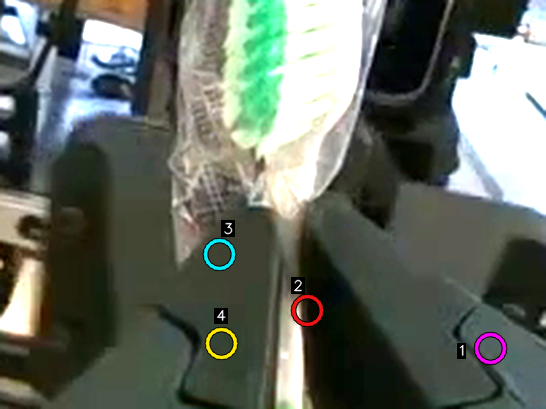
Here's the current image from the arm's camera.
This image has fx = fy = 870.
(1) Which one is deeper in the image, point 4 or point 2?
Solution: point 2
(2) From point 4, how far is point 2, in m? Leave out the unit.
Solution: 0.029
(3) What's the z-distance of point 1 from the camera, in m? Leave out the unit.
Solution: 0.071
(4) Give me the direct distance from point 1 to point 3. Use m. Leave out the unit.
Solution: 0.029
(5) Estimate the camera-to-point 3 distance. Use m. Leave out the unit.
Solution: 0.089
